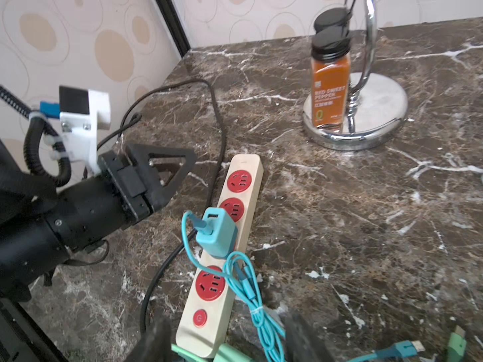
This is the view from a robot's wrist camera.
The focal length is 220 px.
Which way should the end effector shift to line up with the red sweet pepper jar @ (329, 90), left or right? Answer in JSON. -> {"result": "right"}
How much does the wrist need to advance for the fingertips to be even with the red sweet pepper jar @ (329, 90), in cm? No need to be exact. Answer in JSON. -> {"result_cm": 25}
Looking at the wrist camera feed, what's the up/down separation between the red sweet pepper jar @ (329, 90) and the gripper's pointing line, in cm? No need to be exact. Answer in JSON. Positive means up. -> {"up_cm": 8}
